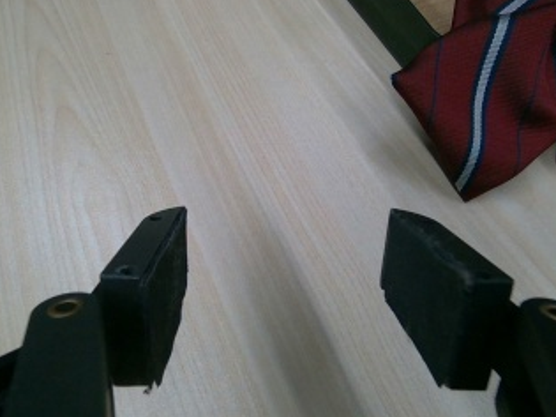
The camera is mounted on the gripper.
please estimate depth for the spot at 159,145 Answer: That's 179mm.
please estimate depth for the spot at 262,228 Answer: That's 165mm.
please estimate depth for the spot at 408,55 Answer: That's 186mm.
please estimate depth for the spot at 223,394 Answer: That's 143mm.
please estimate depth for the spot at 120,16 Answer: That's 206mm.
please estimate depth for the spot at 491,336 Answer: That's 74mm.
